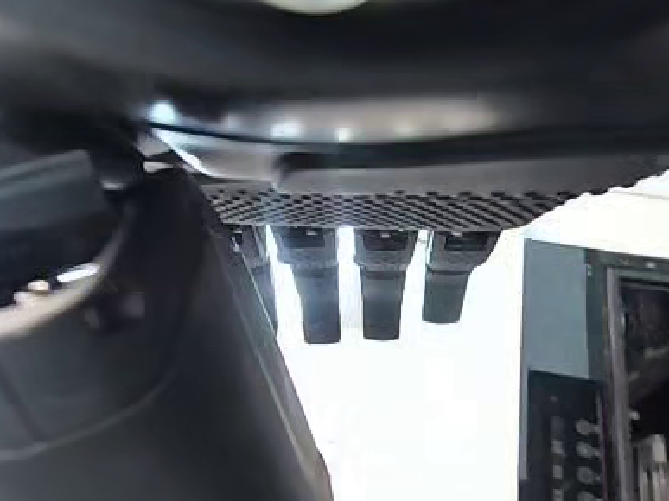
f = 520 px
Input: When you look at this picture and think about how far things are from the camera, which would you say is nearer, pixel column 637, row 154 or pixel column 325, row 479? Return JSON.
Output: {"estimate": "pixel column 637, row 154"}
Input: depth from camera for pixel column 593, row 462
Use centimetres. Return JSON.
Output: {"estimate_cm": 45.9}
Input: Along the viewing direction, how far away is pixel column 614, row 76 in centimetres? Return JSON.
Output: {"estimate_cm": 5.5}
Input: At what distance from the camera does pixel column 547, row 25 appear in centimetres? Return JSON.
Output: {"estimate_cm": 5.1}
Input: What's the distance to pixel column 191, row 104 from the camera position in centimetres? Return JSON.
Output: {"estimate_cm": 5.4}
